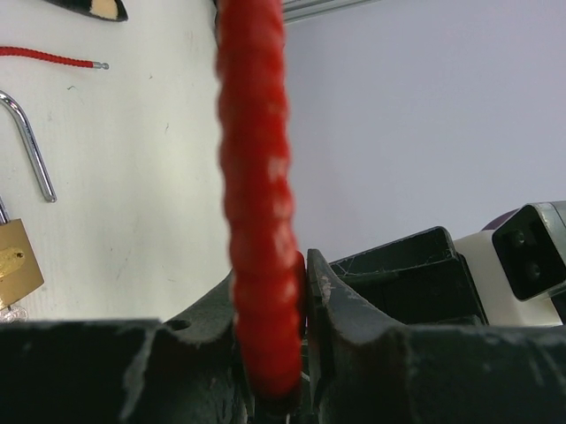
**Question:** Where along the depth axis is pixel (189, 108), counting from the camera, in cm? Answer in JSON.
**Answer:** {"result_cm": 46.6}

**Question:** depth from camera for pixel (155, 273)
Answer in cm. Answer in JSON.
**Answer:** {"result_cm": 35.4}

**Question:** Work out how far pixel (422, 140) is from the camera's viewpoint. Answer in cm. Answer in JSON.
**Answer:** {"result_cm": 73.7}

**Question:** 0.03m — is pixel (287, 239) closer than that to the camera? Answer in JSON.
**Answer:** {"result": false}

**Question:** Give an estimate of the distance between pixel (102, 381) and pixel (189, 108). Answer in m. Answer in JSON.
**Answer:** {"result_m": 0.477}

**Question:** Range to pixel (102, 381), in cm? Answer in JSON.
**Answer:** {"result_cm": 3.0}

